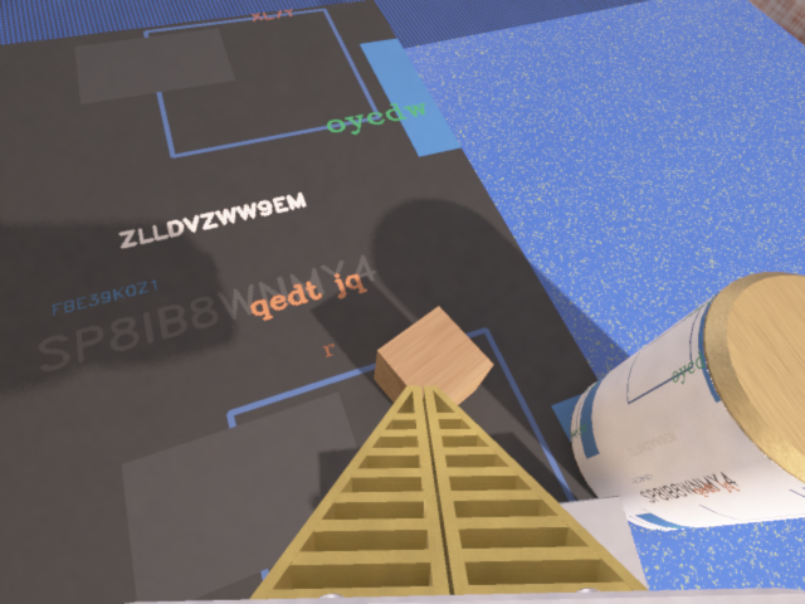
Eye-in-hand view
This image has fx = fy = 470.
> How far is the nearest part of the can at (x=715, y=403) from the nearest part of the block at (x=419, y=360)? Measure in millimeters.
49
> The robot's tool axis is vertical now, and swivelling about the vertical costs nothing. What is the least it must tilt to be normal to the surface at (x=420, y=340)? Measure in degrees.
0
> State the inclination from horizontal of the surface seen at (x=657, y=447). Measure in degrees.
90
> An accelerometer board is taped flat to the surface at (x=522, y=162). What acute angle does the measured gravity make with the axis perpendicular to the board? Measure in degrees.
0
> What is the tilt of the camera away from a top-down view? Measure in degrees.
29
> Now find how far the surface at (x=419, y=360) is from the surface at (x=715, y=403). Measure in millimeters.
109
